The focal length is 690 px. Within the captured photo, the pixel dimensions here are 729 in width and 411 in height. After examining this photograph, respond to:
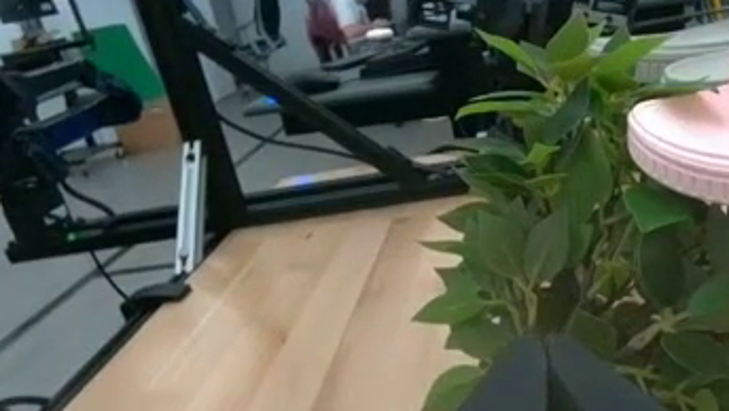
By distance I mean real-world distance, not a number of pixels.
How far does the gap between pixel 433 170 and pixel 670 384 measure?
0.544 m

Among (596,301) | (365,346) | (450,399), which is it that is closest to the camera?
(596,301)

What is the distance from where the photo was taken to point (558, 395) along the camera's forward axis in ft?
0.266

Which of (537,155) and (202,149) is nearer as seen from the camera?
(537,155)

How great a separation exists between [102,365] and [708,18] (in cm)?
89.1

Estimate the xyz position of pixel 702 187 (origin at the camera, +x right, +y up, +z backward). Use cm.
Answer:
(11.5, 0.6, -21.8)

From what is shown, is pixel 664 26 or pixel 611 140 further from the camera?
pixel 664 26

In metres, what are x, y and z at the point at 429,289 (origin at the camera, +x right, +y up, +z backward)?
(0.054, -0.069, -0.560)

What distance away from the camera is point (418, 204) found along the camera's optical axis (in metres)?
0.763

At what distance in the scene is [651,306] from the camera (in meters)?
0.252

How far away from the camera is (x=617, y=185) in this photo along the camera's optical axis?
269 millimetres

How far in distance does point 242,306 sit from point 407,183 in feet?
0.797

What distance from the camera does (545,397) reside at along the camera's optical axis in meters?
0.078

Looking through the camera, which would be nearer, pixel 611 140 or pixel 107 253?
pixel 611 140

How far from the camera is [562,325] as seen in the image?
0.286m

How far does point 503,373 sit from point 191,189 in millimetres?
718

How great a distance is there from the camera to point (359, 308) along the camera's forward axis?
560mm

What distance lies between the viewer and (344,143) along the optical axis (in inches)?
30.33

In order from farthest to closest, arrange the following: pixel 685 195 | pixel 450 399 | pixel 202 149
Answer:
pixel 202 149
pixel 450 399
pixel 685 195

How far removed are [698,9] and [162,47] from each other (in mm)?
715

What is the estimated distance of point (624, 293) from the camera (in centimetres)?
26.8

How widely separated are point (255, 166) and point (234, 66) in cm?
14.9

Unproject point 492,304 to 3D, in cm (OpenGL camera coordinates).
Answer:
(6.1, -4.6, -31.7)
